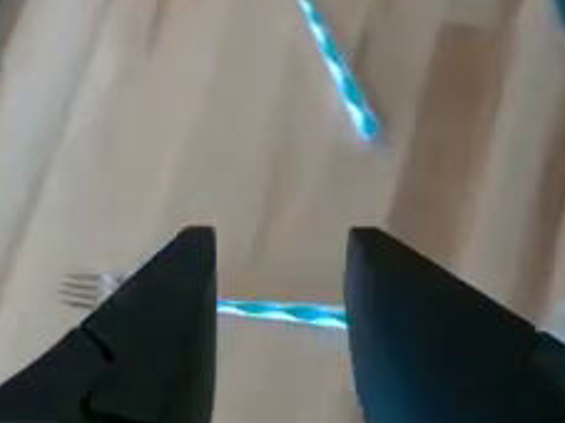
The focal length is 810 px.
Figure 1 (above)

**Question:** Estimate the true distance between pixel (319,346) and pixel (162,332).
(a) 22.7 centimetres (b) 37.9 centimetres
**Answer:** b

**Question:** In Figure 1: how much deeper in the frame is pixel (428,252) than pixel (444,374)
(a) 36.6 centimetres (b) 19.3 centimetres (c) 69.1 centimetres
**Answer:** a

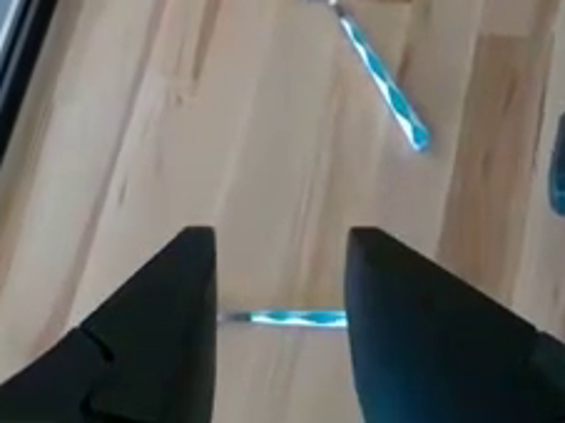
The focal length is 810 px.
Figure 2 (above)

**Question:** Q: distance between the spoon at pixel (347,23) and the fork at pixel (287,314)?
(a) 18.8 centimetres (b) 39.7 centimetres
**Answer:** a

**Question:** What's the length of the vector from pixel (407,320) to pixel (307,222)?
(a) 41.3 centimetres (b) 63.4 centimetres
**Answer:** a

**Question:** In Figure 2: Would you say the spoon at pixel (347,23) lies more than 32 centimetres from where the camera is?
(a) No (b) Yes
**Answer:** b

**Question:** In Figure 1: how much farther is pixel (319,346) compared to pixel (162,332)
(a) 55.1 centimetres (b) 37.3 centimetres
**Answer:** b

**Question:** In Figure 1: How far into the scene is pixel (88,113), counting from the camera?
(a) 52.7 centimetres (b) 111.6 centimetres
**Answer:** a

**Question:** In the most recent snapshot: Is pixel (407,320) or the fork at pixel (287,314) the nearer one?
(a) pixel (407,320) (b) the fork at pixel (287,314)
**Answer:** a

